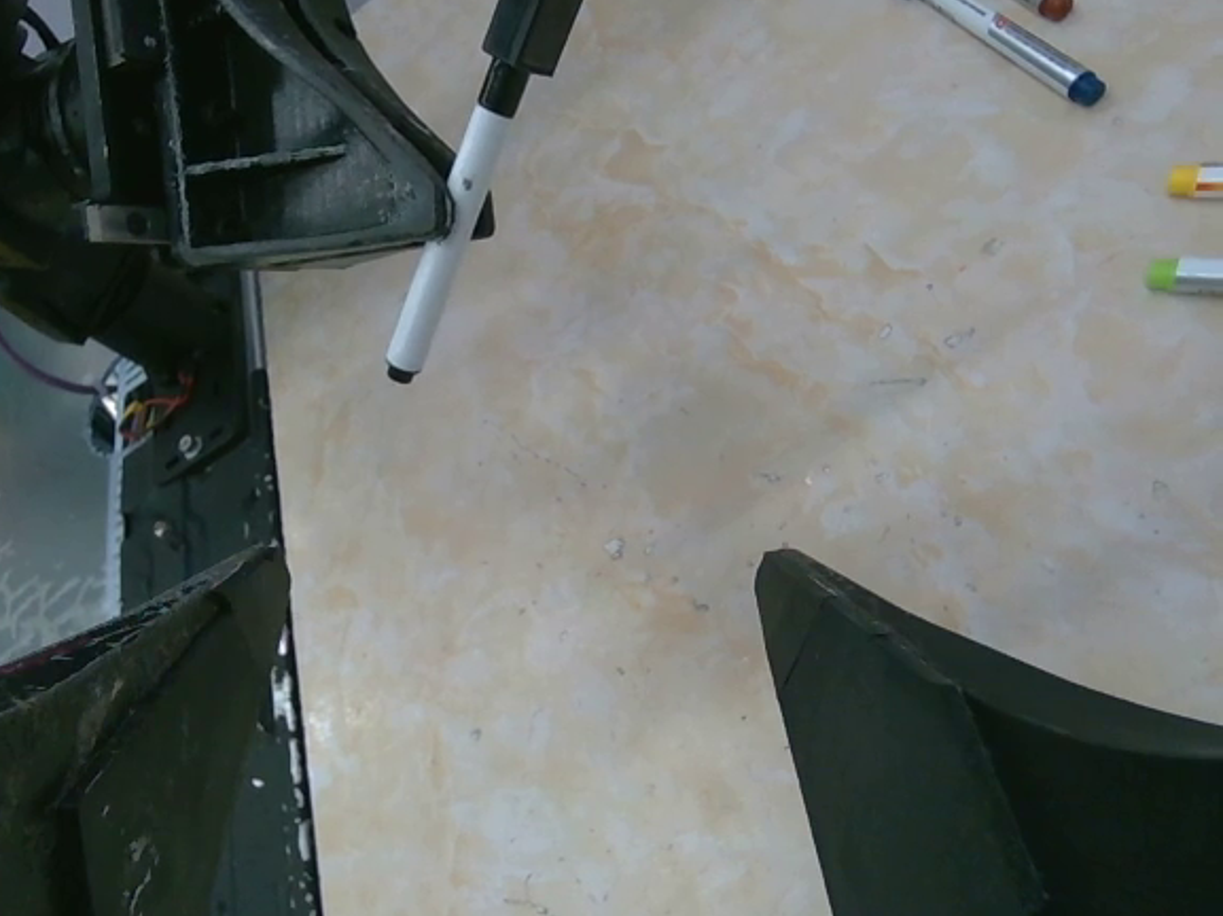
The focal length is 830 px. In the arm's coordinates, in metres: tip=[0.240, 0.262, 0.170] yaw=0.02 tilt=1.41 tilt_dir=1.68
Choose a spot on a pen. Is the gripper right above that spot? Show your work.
Pen: at (995, 32)
Going straight down, the gripper lands at: (757, 726)
Offset right in the picture ≈ 0.133 m
Offset up in the picture ≈ 0.248 m
Picture right, in the arm's axes = (cos(yaw), sin(yaw)) = (cos(0.02), sin(0.02)) = (1.000, 0.020)
Picture up, in the arm's axes = (-sin(yaw), cos(yaw)) = (-0.020, 1.000)
Move = offset right × picture right + offset up × picture up = 0.133 × (1.000, 0.020) + 0.248 × (-0.020, 1.000) = (0.128, 0.251) m
Target = tip + move = (0.240, 0.262) + (0.128, 0.251) = (0.368, 0.513) m
Distance to move = √(0.128² + 0.251²) = 0.282 m
Lined up (within 0.02 m)? 0.282 ≥ 0.02, so no
